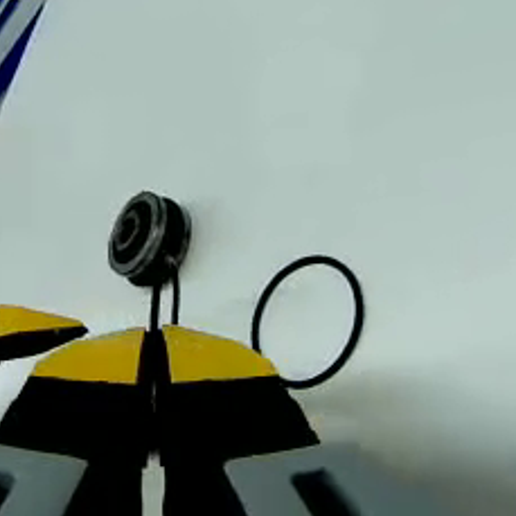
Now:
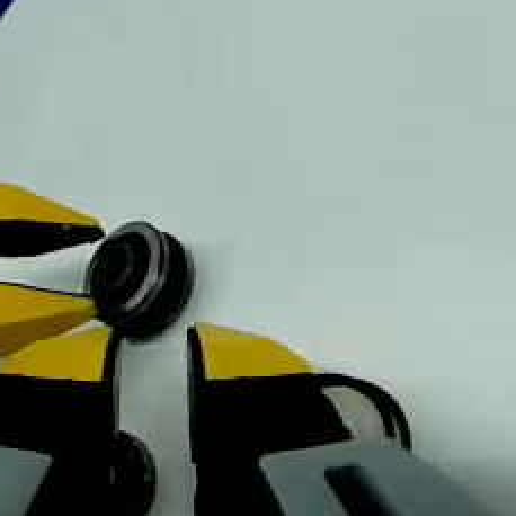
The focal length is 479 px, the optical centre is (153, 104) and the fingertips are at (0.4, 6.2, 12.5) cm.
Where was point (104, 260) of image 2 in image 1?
[119, 228]
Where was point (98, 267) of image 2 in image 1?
[115, 233]
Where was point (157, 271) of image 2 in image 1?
[157, 225]
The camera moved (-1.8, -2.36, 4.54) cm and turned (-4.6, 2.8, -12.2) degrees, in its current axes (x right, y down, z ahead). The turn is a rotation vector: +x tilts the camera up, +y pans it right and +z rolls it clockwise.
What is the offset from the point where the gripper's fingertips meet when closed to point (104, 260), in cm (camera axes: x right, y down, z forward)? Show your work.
Match in image 1: (119, 228)
Lens distortion: small
Corrected for the turn = (119, 228) rotated by (4.6, -2.8, 12.2) degrees = (75, 176)
Parallax in y = 176 - 260 = -84 px
Pixels from centre = 176 - 104 = 72 px
Depth = (focal length · move down - pixels from centre · move ahead) / parallax = (479 · (-2.36) - 72 · 4.54) / (-84) = (-1130.44 - 326.88) / (-84) = -1457.32 / (-84) = 17.3 cm
Right of the camera ≈ -1.8 cm
Down from the camera ≈ 5.9 cm
From the fingertips = (right, down, depth) - fingertips = (-1.8, 5.9, 17.3) - (0.4, 6.2, 12.5) = (-2.2, -0.3, 4.8) cm
Is that point where the fingertips would close? no
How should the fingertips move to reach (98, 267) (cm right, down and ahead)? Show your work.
Match in image 1: (115, 233)
Lens distortion: small
Corrected for the turn = (115, 233) rotated by (4.6, -2.8, 12.2) degrees = (70, 180)
Parallax in y = 180 - 267 = -87 px
Pixels from centre = 180 - 104 = 76 px
Depth = (focal length · move down - pixels from centre · move ahead) / parallax = (479 · (-2.36) - 76 · 4.54) / (-87) = (-1130.44 - 345.04) / (-87) = -1475.48 / (-87) = 17.0 cm
Right of the camera ≈ -2.1 cm
Down from the camera ≈ 6.0 cm
From the fingertips = (right, down, depth) - fingertips = (-2.1, 6.0, 17.0) - (0.4, 6.2, 12.5) = (-2.5, -0.2, 4.5) cm
Is that point where the fingertips would close? no
